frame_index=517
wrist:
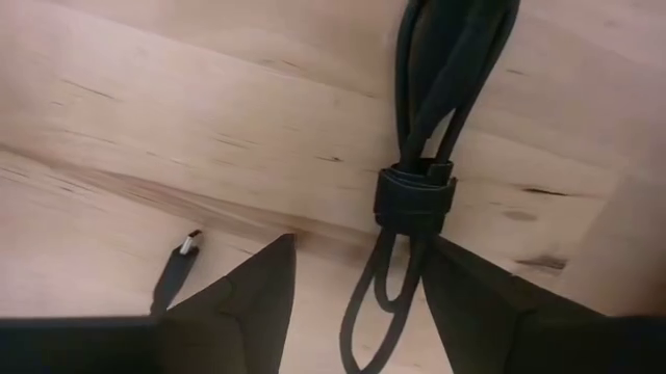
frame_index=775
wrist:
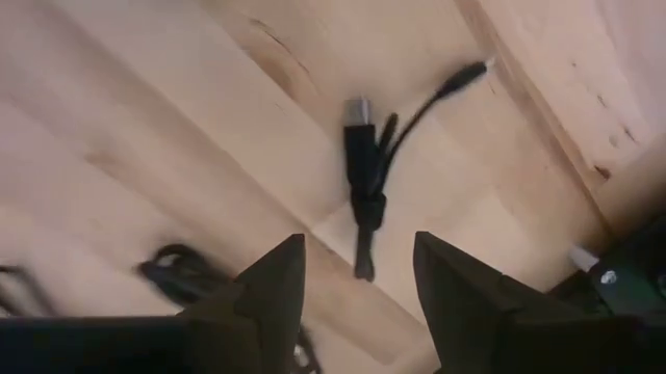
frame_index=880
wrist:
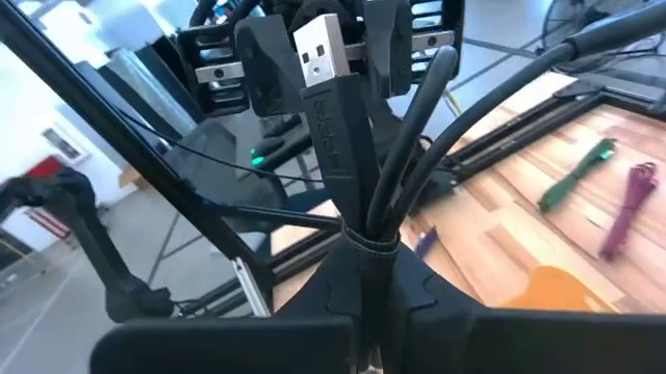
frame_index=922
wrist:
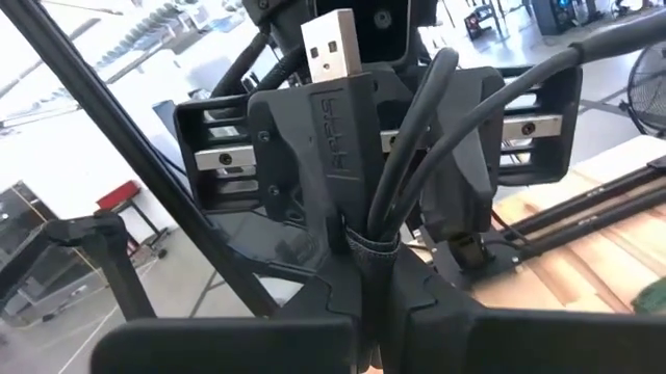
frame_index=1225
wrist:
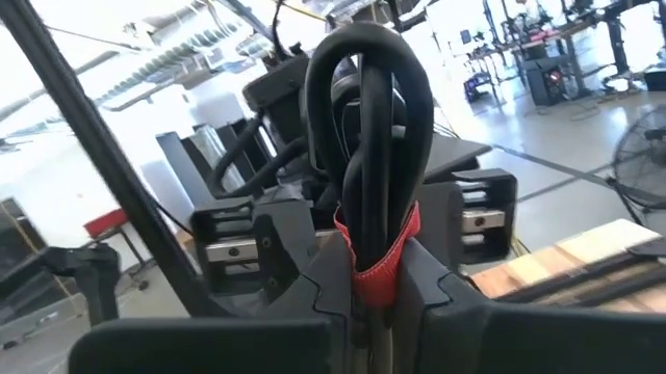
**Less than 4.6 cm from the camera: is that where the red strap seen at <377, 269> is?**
No

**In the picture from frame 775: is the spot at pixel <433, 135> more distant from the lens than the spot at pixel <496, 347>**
Yes

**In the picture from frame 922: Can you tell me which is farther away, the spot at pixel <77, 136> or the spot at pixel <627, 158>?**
The spot at pixel <77, 136> is more distant.

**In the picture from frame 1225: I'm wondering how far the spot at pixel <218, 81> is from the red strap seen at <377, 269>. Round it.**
570 cm or so.

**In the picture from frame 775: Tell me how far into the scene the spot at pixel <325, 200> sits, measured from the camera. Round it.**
The camera is 18 cm from the spot at pixel <325, 200>.

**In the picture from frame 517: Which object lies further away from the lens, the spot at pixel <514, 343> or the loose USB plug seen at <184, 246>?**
Probably the loose USB plug seen at <184, 246>.

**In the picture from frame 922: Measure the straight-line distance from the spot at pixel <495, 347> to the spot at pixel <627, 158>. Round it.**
Close to 78 cm.

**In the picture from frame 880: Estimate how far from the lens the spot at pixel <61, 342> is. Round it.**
269 cm, roughly.

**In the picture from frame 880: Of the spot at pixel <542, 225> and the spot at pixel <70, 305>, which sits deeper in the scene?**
It's the spot at pixel <70, 305>.

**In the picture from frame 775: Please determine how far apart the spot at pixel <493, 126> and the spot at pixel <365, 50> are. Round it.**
About 8 cm apart.

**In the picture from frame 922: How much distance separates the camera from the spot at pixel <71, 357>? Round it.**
312 cm or so.

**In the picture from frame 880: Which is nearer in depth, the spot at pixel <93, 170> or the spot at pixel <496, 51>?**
It looks like the spot at pixel <496, 51> is nearer.

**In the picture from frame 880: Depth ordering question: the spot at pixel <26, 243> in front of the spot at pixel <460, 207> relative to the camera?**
No

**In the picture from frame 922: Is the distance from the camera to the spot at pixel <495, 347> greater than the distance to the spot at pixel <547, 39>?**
No

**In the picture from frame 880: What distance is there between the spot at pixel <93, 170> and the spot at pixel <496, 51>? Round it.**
My estimate is 512 cm.

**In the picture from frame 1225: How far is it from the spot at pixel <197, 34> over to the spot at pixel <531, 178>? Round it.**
398 cm

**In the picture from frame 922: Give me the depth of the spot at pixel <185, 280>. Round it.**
That's 345 cm.

